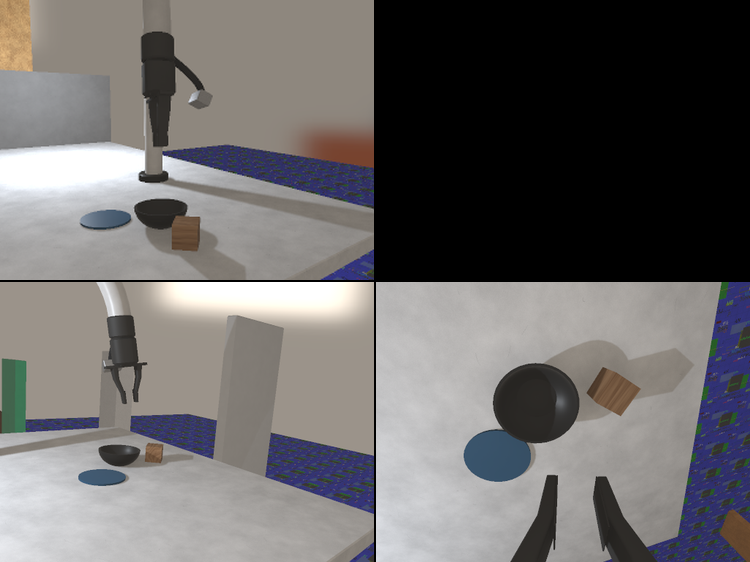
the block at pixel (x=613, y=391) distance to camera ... 201 mm
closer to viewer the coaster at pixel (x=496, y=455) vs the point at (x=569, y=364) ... the point at (x=569, y=364)
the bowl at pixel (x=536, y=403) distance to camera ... 230 mm
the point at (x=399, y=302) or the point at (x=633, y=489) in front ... the point at (x=399, y=302)
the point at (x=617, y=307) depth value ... 198 mm
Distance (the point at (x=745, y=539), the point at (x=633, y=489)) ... 2582 mm
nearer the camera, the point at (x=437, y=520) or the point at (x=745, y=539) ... the point at (x=437, y=520)
